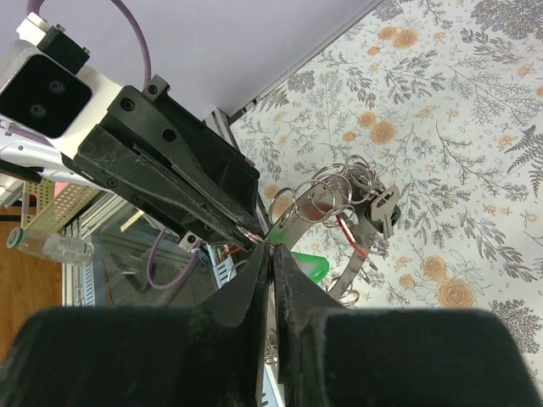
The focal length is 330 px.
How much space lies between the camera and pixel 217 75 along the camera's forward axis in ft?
2.28

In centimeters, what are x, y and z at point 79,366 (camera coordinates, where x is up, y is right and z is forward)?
(-1.5, -1.8, 3.1)

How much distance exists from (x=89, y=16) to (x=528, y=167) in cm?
67.6

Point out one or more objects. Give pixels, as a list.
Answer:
- black-headed key [384,203]
- keyring [332,188]

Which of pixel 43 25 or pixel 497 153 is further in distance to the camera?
pixel 497 153

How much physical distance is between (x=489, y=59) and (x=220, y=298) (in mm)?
558

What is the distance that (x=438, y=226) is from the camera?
0.43 meters

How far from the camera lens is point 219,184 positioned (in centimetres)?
21.0

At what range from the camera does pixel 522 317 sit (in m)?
0.36

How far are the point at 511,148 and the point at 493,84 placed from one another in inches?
4.12

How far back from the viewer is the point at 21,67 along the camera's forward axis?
17.4 centimetres

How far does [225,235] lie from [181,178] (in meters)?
0.05

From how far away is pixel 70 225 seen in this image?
3.049ft

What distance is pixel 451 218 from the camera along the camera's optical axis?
16.88 inches

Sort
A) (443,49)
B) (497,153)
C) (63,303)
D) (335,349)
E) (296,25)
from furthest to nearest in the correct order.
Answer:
(63,303) > (296,25) > (443,49) > (497,153) > (335,349)

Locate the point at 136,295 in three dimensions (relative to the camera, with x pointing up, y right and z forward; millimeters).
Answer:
(-185, -291, 695)

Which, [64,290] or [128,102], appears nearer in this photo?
[128,102]

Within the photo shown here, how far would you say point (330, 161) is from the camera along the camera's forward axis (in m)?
0.56
